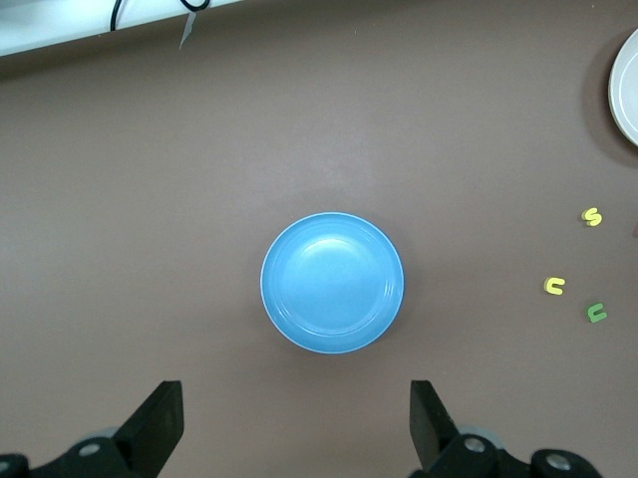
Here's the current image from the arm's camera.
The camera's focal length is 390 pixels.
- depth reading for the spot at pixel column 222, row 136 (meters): 0.549
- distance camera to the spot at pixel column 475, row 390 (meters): 0.563
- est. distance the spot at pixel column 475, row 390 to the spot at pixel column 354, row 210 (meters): 0.318
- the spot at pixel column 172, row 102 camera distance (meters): 0.548
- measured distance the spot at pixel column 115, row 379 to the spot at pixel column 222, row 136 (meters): 0.395
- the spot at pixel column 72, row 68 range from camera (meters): 0.549
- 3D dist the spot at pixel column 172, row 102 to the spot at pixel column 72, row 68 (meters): 0.154
